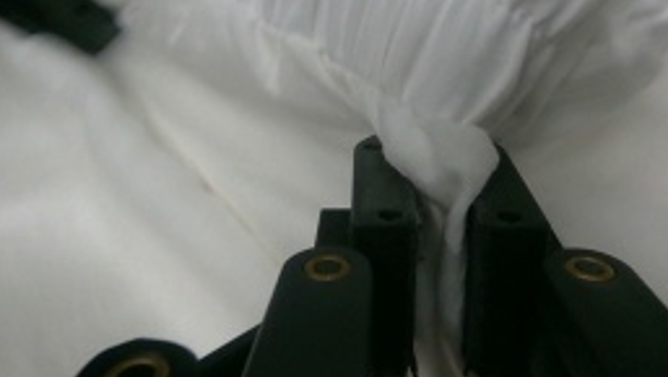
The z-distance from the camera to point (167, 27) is 0.143 m.
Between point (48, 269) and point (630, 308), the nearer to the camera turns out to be point (630, 308).
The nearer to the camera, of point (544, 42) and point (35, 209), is point (544, 42).
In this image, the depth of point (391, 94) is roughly 0.098 m.
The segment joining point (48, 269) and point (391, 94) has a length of 0.088 m.
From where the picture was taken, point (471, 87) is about 0.093 m away.
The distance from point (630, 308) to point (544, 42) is 0.051 m.
